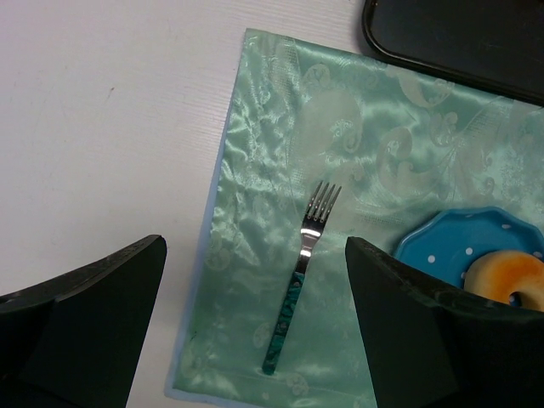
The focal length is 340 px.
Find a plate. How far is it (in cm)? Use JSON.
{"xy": [444, 246], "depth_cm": 35.0}
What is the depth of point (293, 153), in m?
0.34
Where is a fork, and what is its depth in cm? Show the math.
Location: (324, 197)
Edge pixels: (262, 367), (328, 184)
Apparent size = √((328 - 262)² + (367 - 184)²) = 195 px
Physical size ≈ 20.8 cm
Depth = focal length × physical size / apparent size = 340 × 20.8 / 195 = 36.3 cm
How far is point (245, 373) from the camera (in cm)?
35.7
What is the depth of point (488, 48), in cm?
34.6
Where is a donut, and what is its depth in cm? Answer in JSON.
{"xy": [501, 274], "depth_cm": 32.2}
